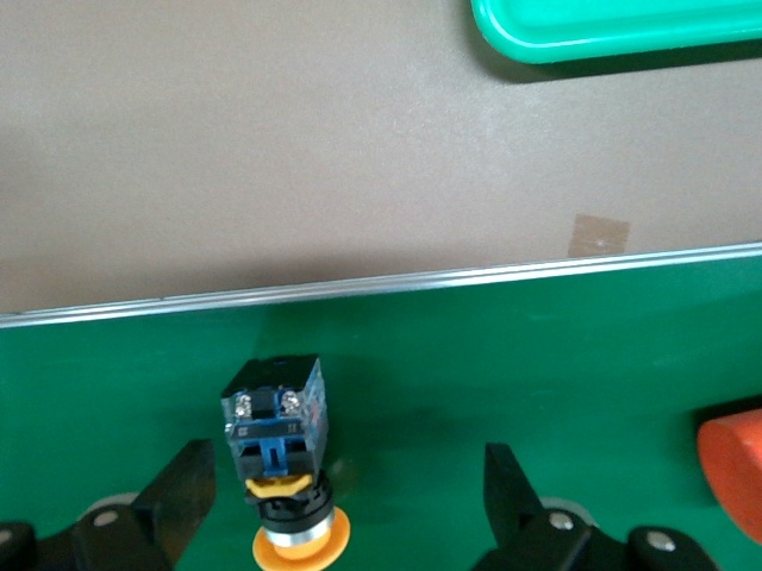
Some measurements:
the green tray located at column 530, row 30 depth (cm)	21
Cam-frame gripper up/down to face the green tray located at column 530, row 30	up
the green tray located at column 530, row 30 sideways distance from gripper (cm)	8 right
